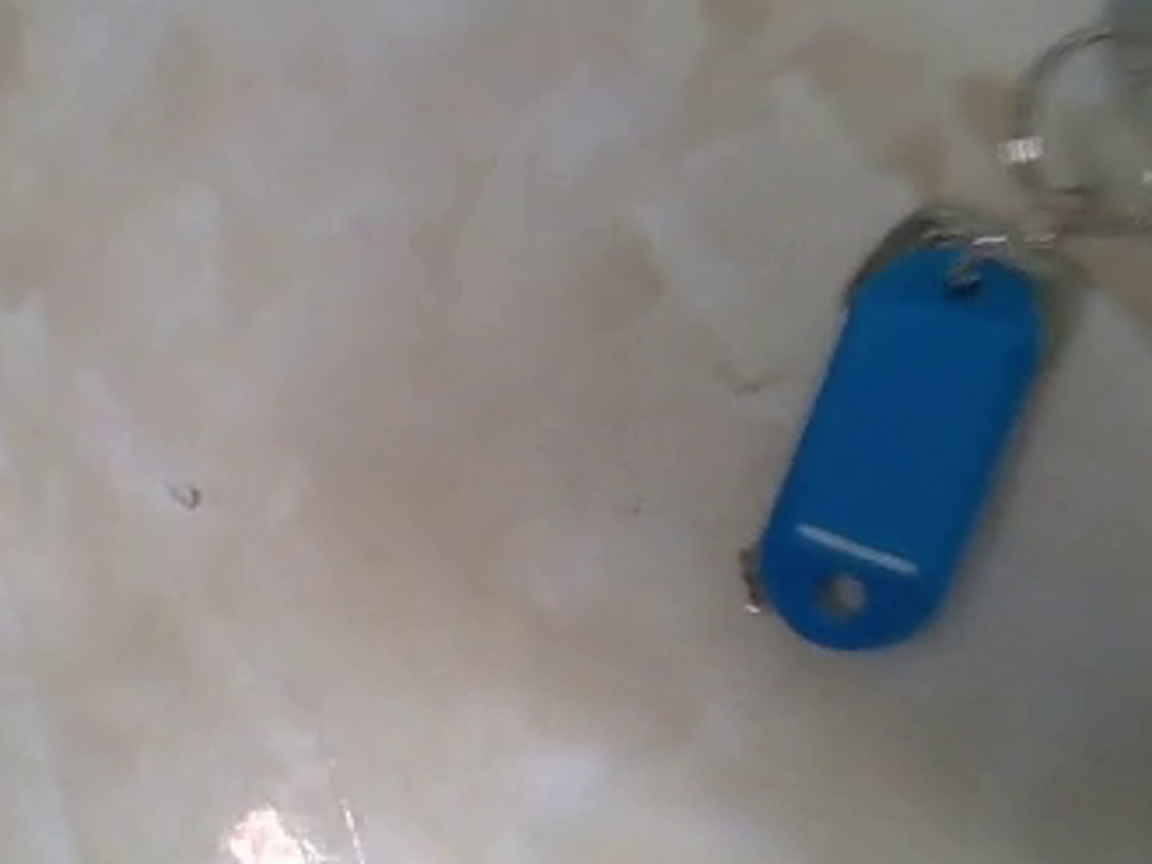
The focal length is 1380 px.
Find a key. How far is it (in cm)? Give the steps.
Pixel: (943, 337)
Opposite edges: (819, 645), (975, 255)
Span in the image = √((975 - 819)² + (645 - 255)²) = 420 px
True span ≈ 4.9 cm
Distance from the camera = focal length × true span / span in the image = 1380 × 4.9 / 420 = 16.1 cm
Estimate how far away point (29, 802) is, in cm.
20.5
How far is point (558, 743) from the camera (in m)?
0.174
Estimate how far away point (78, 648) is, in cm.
20.6
